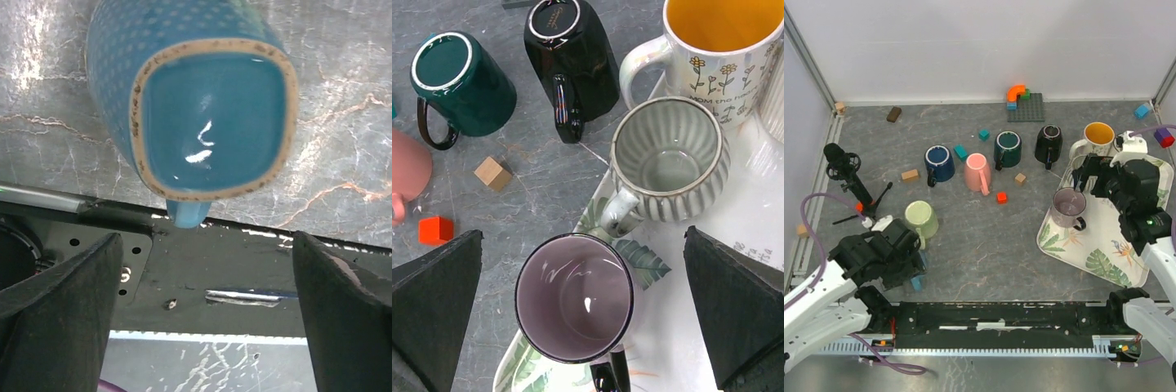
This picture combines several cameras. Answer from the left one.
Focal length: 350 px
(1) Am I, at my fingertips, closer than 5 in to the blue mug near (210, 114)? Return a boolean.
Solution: true
